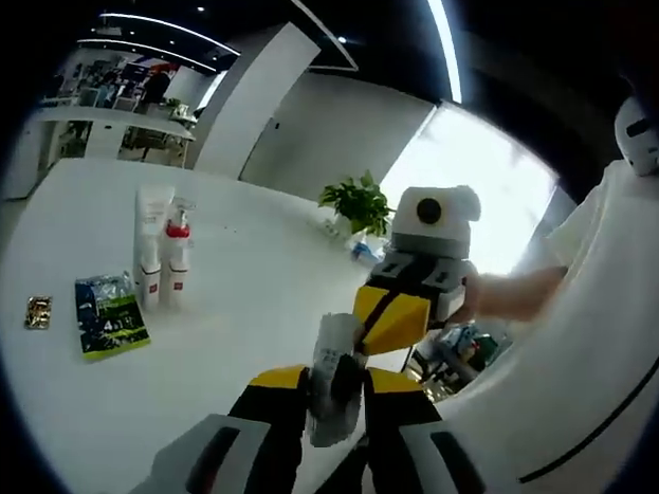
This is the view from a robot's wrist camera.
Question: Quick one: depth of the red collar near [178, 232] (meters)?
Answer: approx. 0.27 metres

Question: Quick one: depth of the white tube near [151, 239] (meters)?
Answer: approx. 0.23 metres

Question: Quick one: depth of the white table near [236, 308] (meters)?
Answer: approx. 0.38 metres

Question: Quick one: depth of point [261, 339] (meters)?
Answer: approx. 0.35 metres

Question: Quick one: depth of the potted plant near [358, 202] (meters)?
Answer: approx. 1.06 metres

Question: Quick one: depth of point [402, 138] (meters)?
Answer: approx. 2.34 metres

